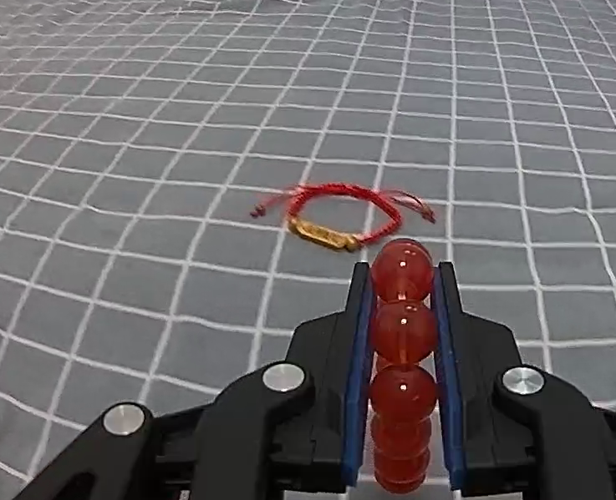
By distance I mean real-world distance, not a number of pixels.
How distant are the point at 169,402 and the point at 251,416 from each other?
7.17 inches

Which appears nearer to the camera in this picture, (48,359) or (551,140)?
(48,359)

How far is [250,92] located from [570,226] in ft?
0.954

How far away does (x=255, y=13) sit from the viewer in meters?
0.588

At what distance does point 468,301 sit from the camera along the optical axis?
0.880 ft

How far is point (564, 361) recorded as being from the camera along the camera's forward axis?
237 millimetres

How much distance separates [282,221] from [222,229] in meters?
0.038

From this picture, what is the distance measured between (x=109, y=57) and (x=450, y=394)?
546 mm

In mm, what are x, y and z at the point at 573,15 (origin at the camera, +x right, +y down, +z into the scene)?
(354, -311, 573)

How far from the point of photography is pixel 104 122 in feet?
1.348

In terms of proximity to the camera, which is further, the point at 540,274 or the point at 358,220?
the point at 358,220

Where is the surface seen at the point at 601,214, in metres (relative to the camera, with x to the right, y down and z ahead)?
(0.194, -0.018, 0.304)

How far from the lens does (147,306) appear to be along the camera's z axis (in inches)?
10.86

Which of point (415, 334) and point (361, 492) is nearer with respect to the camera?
point (415, 334)

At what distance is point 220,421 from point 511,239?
0.265 metres

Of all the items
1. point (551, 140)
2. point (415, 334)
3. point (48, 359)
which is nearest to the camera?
point (415, 334)

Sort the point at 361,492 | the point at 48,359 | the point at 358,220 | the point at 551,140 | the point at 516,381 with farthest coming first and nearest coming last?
the point at 551,140 > the point at 358,220 > the point at 48,359 > the point at 361,492 > the point at 516,381

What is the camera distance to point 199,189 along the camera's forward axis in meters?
0.343

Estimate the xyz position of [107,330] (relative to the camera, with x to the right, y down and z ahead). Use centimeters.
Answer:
(-11.0, 4.7, 26.6)

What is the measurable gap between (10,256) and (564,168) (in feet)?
1.296

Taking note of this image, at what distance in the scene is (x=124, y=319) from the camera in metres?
0.270

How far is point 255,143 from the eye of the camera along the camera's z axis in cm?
38.1

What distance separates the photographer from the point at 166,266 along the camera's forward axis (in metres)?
0.295
